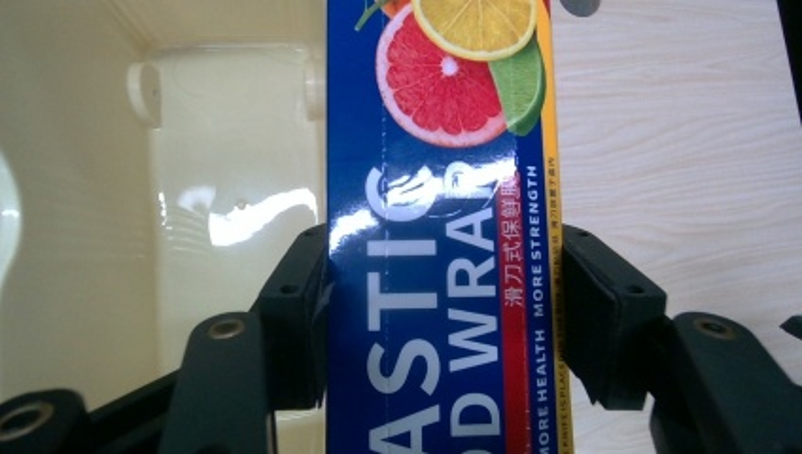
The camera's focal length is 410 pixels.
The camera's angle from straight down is 10 deg.
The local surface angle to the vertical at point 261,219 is 90 deg.
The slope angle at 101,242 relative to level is 88 deg.
